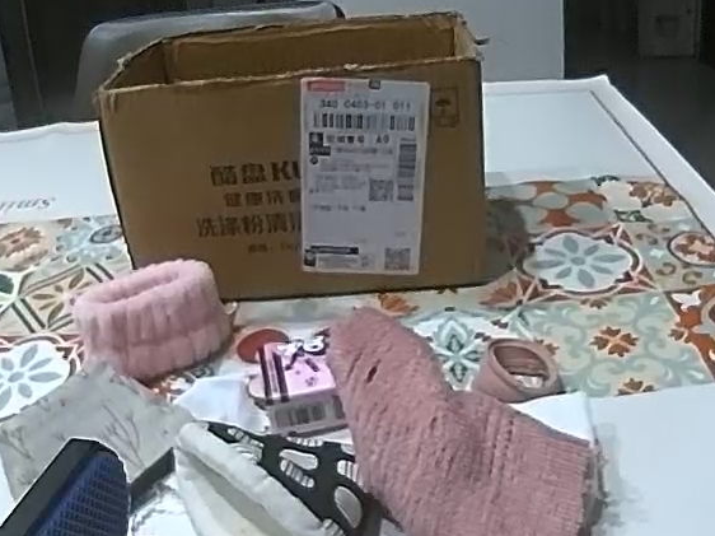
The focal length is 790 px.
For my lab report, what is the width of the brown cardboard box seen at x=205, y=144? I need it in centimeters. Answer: Approximately 22.6 cm
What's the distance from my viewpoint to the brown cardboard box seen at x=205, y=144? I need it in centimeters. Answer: Approximately 44.4 cm
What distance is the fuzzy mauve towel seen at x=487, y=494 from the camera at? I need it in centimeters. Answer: Approximately 30.1 cm
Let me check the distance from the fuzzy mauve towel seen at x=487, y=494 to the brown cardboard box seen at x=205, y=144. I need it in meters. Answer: Approximately 0.262 m
